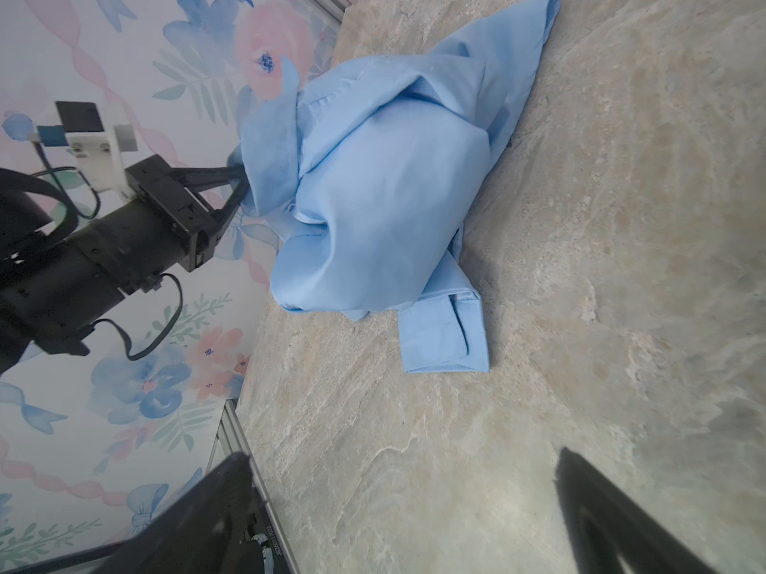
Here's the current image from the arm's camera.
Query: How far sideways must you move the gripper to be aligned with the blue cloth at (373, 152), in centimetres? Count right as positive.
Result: -2
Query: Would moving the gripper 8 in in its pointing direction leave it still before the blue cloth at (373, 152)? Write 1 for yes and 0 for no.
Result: 0
